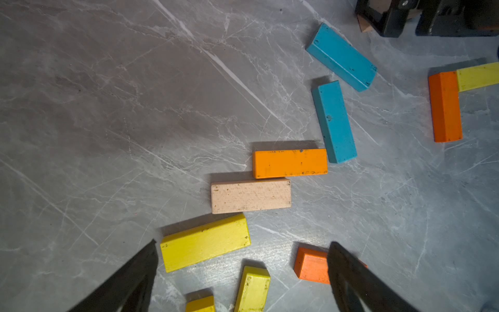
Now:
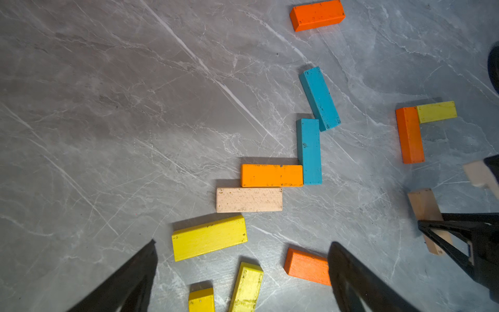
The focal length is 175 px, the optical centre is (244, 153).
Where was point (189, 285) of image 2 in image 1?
[186, 295]
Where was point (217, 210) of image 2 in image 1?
[213, 210]
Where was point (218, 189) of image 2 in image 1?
[213, 186]
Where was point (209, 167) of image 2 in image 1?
[201, 159]
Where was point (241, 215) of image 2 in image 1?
[242, 214]
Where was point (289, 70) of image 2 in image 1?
[297, 31]
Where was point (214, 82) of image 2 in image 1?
[201, 52]
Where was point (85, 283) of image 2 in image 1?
[66, 300]
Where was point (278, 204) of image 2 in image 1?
[285, 199]
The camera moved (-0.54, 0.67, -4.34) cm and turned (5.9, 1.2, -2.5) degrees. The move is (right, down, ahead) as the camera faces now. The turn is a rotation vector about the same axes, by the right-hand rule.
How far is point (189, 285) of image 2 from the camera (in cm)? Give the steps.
Same point in image 1: (186, 295)
Lens distortion: small, but non-square pixels can throw off triangulation
Depth by eye ≈ 21.6 cm
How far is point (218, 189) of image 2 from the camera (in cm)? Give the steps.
Same point in image 1: (213, 186)
Lens distortion: small
With the camera's turn undone = (213, 186) rotated by (-5.9, -1.2, 2.5) degrees = (207, 204)
Disparity in y = 204 - 189 = 15 px
Pixels from centre = 204 - 153 = 51 px
Depth = (focal length * move down - pixels from centre * move ahead) / disparity = (175 * 0.67 - 51 * (-4.34)) / 15 = (117.25 - (-221.34)) / 15 = 338.59 / 15 = 22.6 cm
